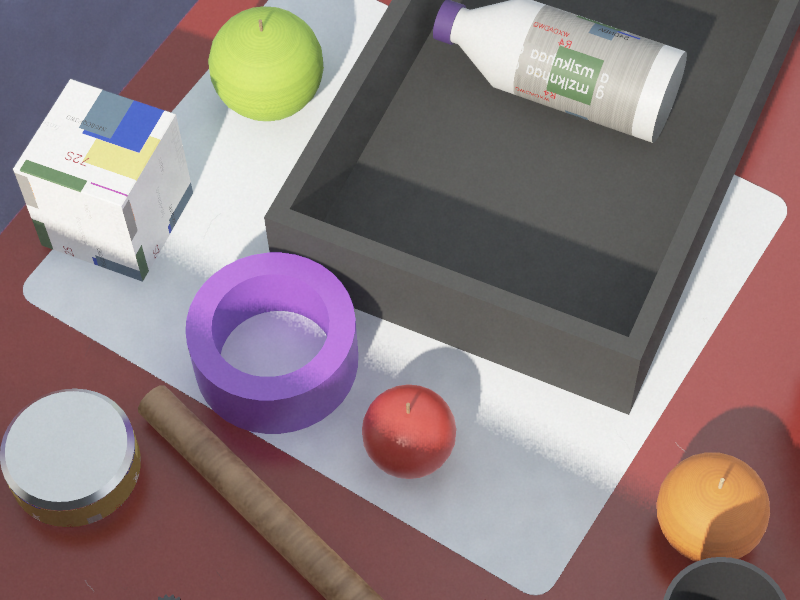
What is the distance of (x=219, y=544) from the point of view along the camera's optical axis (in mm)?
1098

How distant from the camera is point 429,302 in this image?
1128mm

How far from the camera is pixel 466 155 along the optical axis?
48.82 inches

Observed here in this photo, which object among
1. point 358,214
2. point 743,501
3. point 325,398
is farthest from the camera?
point 358,214

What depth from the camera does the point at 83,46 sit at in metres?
1.734

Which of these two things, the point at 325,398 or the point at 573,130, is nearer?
the point at 325,398

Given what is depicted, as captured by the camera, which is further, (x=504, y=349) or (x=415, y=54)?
(x=415, y=54)

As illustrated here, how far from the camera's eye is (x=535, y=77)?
1.215m

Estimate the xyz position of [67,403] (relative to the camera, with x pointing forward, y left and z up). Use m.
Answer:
(1.111, 0.212, -0.066)

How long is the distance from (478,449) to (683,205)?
23.6 centimetres

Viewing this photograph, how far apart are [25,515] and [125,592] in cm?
8.6

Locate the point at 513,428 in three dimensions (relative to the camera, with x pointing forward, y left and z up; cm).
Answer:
(113.3, -7.4, -8.4)

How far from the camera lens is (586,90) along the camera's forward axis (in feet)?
3.954

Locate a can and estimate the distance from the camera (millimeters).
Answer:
[70,457], 1092 millimeters

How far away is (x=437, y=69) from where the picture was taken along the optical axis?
127.9 cm

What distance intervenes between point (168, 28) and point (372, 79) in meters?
0.724

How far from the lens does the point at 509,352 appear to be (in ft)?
3.730

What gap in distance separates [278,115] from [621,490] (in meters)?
0.359
